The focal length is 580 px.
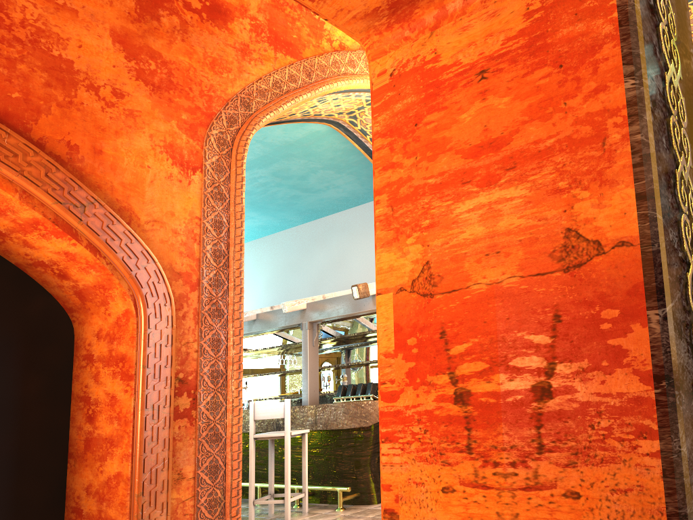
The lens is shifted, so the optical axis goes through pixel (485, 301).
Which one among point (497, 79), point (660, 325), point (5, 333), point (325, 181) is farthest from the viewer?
point (325, 181)

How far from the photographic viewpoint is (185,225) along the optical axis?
3.83 meters

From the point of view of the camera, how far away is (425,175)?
2178 mm

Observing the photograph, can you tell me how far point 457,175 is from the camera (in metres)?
2.09

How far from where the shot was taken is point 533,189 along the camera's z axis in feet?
6.25

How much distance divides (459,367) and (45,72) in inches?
123

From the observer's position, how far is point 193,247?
12.7ft

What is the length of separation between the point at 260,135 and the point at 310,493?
4469 mm

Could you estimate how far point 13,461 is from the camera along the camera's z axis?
3.55 meters

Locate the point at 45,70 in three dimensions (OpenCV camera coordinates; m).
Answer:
(-2.51, -1.30, 3.26)

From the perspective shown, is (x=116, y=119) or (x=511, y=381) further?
(x=116, y=119)

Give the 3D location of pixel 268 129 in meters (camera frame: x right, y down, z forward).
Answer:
(-2.57, -2.00, 6.72)

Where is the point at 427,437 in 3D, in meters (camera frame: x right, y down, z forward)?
(-0.20, 0.48, 2.05)

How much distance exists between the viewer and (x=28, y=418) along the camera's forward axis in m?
3.64

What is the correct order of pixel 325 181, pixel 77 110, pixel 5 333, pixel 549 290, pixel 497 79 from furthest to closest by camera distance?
pixel 325 181 → pixel 5 333 → pixel 77 110 → pixel 497 79 → pixel 549 290

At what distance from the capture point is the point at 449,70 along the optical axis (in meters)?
2.16

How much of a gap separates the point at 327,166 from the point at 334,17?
5.91m

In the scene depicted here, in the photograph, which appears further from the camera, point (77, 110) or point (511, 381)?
point (77, 110)

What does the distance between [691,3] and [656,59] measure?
347 cm

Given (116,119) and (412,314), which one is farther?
(116,119)

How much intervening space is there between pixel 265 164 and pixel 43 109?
14.9ft

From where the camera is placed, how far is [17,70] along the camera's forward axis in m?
3.14

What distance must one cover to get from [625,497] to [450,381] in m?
0.71
